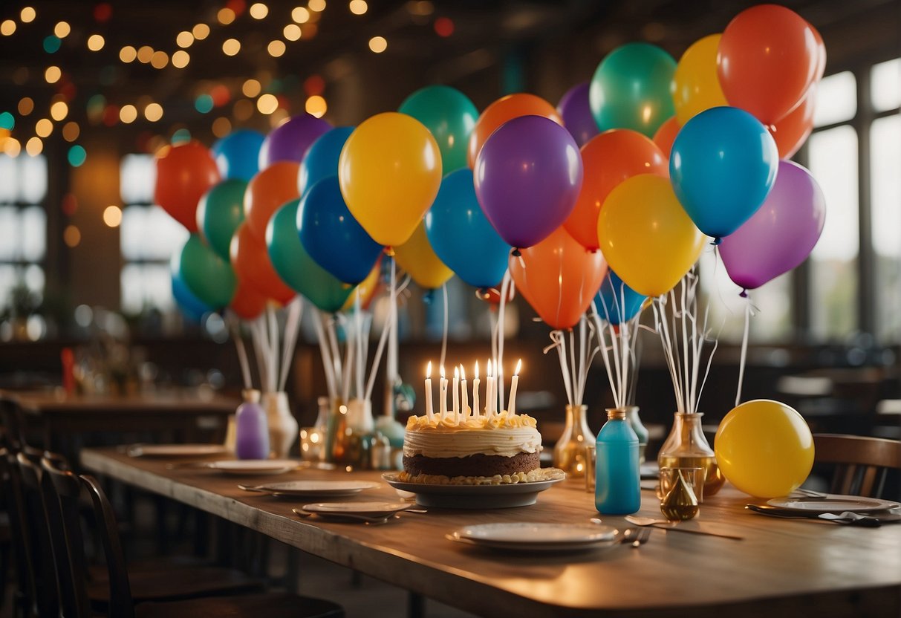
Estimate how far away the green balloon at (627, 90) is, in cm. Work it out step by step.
Edge pixels: (649, 43), (649, 137)
Physical size ≈ 28.1 cm
Size in pixels = 137 − 43 = 94 px
Focal length ≈ 1120 px
Distance = focal length × physical size ÷ size in pixels = 1120 × 28.1 ÷ 94 = 334.8 cm
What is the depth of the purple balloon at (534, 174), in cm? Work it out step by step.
Edge pixels: (528, 114), (528, 247)
Physical size ≈ 30.1 cm
Size in pixels = 247 − 114 = 133 px
Distance = focal length × physical size ÷ size in pixels = 1120 × 30.1 ÷ 133 = 253.5 cm
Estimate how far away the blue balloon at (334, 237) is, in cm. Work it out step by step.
Edge pixels: (306, 190), (364, 279)
Physical size ≈ 28.4 cm
Size in pixels = √((364 − 306)² + (279 − 190)²) = 106 px
Distance = focal length × physical size ÷ size in pixels = 1120 × 28.4 ÷ 106 = 300.1 cm
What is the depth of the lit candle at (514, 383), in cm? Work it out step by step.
Edge pixels: (518, 359), (510, 415)
Physical size ≈ 11.9 cm
Size in pixels = √((518 − 510)² + (415 − 359)²) = 57 px
Distance = focal length × physical size ÷ size in pixels = 1120 × 11.9 ÷ 57 = 233.8 cm
